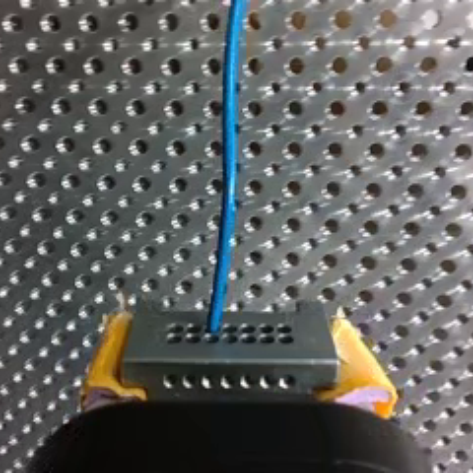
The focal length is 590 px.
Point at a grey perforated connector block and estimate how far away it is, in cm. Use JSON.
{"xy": [269, 357], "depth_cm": 11.8}
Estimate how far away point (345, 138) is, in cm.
29.2
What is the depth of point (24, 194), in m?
0.33
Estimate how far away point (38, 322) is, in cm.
36.3
